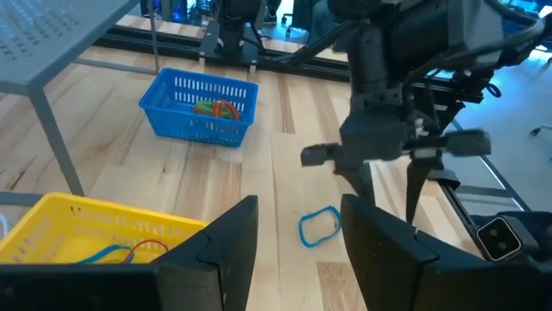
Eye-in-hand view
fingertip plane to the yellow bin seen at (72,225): 13.1cm.
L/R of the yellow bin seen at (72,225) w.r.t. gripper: Left.
